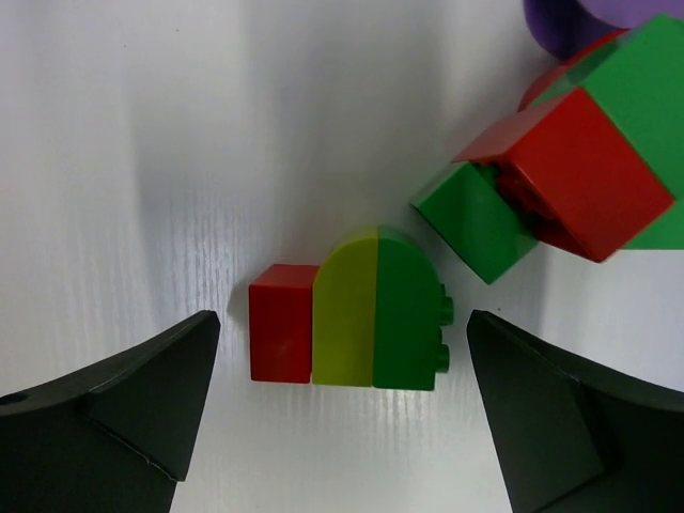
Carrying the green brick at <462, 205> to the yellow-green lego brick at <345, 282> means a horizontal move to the left in the frame.
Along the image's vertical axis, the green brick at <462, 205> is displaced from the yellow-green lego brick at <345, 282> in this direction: up.
